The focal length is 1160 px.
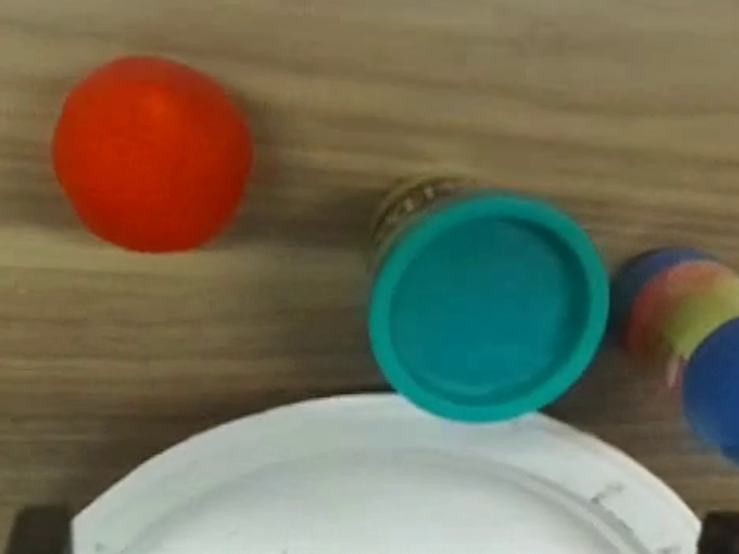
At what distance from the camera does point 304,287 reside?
305 millimetres

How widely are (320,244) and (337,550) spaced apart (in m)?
0.091

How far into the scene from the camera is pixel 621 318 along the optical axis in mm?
311

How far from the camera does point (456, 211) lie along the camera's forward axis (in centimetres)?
24.7

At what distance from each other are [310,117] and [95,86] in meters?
0.060

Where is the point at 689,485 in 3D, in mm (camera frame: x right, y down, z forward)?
(88, 59, 341)

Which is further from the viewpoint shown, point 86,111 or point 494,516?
point 494,516

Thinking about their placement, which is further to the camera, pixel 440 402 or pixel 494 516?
pixel 494 516

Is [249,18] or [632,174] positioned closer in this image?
[249,18]

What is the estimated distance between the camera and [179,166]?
24.4cm

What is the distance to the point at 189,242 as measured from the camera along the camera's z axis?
0.862ft

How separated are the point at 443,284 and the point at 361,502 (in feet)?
0.305

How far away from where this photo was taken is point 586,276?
25.6 cm

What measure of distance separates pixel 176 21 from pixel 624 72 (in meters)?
0.109

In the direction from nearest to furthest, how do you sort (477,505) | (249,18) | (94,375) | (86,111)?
1. (86,111)
2. (249,18)
3. (94,375)
4. (477,505)

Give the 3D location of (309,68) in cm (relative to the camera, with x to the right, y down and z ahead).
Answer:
(-1.5, -5.0, 28.8)

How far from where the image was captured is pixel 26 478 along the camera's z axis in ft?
1.015

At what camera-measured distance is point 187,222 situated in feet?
0.835

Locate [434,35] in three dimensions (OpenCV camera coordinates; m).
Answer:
(0.014, -0.057, 0.291)

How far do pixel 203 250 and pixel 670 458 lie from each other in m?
0.143

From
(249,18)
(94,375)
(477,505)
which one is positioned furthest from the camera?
(477,505)

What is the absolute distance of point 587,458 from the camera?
30.9 cm
